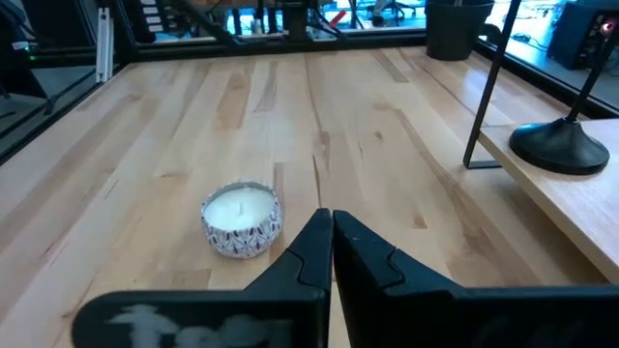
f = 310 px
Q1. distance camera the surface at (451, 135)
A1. Looks like 38.2 centimetres.

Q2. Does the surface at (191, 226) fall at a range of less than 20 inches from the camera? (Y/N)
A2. Y

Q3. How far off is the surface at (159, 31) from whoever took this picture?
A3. Depth: 71.1 centimetres.

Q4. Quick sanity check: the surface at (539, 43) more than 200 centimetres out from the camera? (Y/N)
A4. Y

